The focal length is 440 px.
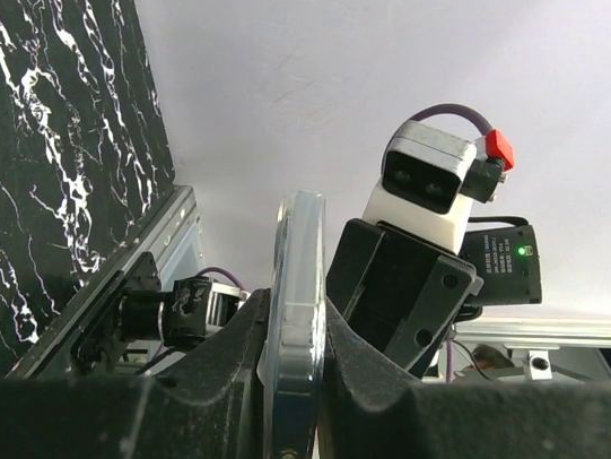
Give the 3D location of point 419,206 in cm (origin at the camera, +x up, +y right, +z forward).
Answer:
(1.2, 6.3, 24.5)

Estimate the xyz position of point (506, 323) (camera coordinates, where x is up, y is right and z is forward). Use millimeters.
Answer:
(-179, 380, 832)

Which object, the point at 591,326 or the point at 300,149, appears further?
the point at 591,326

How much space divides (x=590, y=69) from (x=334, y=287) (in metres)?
0.54

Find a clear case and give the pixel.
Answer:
(300, 239)

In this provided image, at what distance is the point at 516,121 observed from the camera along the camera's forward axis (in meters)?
0.63

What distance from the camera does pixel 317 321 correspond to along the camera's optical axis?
0.295 ft

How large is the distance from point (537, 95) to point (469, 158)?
1.543 ft

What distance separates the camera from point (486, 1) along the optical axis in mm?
556

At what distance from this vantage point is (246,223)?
80.7cm

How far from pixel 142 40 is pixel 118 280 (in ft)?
1.10

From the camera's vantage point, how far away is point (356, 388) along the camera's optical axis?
70 mm

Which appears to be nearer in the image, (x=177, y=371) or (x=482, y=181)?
(x=177, y=371)

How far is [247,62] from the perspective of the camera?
63.8 cm

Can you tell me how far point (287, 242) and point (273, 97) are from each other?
0.59 m

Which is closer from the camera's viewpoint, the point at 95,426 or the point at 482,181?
the point at 95,426

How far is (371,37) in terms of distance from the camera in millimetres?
599

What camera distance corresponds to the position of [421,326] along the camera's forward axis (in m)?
0.23
